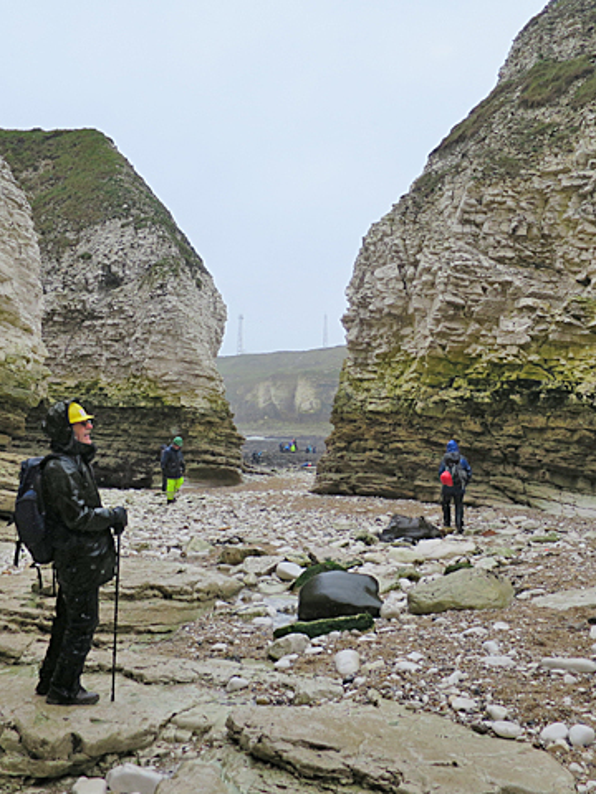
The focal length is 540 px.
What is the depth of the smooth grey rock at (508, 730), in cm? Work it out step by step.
Opposite edges: (490, 727), (523, 732)
True size ≈ 22.2 cm
Apparent size = √((523 - 490)² + (732 - 727)²) = 33 px
Depth = focal length × true size / apparent size = 540 × 22.2 / 33 = 363.3 cm
